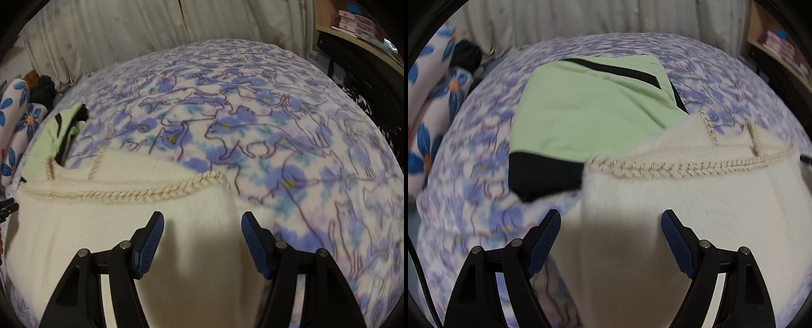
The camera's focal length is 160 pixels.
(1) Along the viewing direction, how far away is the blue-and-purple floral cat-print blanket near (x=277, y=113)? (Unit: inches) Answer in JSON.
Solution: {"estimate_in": 9.6}
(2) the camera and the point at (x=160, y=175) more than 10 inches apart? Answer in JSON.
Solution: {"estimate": false}
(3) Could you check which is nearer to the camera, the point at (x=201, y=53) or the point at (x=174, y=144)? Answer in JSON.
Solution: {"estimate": "point at (x=174, y=144)"}
